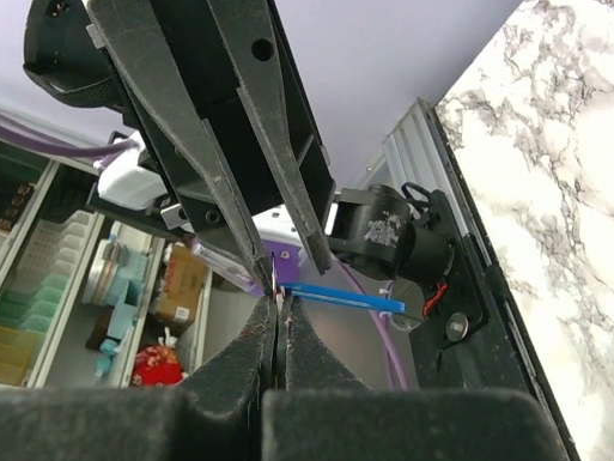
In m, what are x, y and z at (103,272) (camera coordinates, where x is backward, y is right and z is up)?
(-2.241, -0.980, -0.202)

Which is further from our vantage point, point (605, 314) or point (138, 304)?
point (138, 304)

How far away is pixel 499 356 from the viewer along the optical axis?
1.428ft

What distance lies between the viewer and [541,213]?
0.446m

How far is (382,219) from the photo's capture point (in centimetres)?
47.0

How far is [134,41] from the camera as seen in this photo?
161 millimetres

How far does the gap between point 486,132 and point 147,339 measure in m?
2.001

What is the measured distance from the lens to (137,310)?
2203 mm

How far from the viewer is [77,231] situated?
8.171ft

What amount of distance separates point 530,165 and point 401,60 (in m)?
0.282

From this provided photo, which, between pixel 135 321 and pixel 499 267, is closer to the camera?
pixel 499 267

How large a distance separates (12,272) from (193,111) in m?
2.438

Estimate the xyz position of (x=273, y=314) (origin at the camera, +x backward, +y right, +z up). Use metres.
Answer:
(-0.124, -0.009, -0.022)

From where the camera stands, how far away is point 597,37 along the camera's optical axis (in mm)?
454

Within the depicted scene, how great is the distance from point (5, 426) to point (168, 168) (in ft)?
0.545

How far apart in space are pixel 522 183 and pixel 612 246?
0.412ft

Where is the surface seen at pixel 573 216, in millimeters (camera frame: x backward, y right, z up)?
(-413, 235, 13)

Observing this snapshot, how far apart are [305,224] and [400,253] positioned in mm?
354

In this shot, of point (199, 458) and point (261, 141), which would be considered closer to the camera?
point (199, 458)

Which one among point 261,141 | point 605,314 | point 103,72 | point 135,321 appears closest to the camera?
point 261,141

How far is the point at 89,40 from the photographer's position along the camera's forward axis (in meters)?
0.242

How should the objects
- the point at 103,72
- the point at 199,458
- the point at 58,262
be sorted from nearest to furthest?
the point at 199,458, the point at 103,72, the point at 58,262

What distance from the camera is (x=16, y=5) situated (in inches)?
23.48
